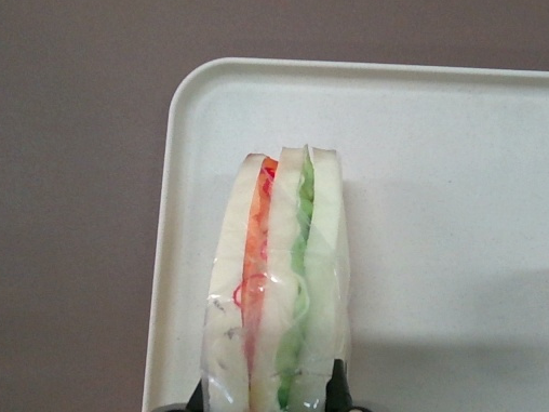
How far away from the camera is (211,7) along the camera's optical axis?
0.259 meters

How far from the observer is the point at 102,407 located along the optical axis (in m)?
0.238

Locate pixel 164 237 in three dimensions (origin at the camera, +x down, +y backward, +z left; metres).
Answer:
(0.017, -0.233, 0.060)

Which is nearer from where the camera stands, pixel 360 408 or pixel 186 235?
pixel 360 408

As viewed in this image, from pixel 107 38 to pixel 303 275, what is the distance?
20.9 cm

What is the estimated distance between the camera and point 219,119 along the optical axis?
0.808 feet

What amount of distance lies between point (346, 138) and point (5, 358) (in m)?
0.233

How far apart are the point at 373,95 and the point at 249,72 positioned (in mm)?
72

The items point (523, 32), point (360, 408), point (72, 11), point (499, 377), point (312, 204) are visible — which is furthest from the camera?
point (72, 11)

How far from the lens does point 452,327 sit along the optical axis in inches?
8.49

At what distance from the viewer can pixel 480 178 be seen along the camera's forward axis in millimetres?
225

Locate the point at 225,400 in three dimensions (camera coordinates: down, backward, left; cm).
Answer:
(5.5, -11.7, 1.4)

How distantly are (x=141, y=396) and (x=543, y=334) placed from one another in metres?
0.224

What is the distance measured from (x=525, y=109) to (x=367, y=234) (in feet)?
0.369

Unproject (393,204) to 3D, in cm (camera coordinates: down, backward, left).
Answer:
(-0.1, -22.8, -6.6)

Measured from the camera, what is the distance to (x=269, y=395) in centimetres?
11.8

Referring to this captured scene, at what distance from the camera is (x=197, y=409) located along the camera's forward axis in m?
0.121

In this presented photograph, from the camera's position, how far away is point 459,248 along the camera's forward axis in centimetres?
22.1

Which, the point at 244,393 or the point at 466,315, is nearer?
the point at 244,393

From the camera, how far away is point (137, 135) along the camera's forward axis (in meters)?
0.255

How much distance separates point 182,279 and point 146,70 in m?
0.126

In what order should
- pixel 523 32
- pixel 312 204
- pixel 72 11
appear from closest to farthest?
1. pixel 312 204
2. pixel 523 32
3. pixel 72 11

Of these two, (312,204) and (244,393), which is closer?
(244,393)
